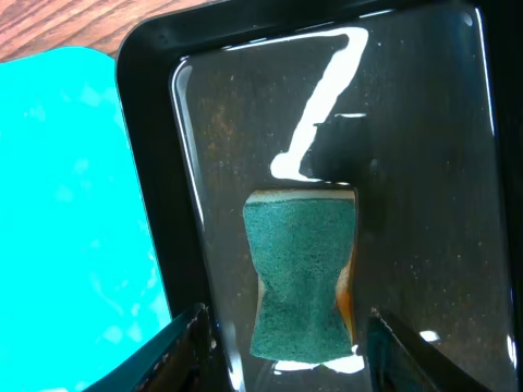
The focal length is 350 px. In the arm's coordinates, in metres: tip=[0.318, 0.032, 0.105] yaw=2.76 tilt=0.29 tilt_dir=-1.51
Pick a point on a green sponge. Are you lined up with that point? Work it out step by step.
Green sponge: at (301, 267)
Where the gripper would land: (308, 236)
Offset right in the picture ~ -0.003 m
Offset up in the picture ~ -0.016 m
Picture right, in the arm's axes = (cos(yaw), sin(yaw)) = (cos(2.76), sin(2.76)) = (-0.928, 0.372)
Picture up, in the arm's axes = (-sin(yaw), cos(yaw)) = (-0.372, -0.928)
Move = offset right * picture right + offset up * picture up = -0.003 * (-0.928, 0.372) + (-0.016) * (-0.372, -0.928) = (0.009, 0.014) m
New position = tip + move = (0.318, 0.032) + (0.009, 0.014) = (0.327, 0.046) m
Distance to move = sqrt(0.009**2 + 0.014**2) = 0.017 m
Lined up (within 0.02 m)? 0.017 < 0.02, so yes
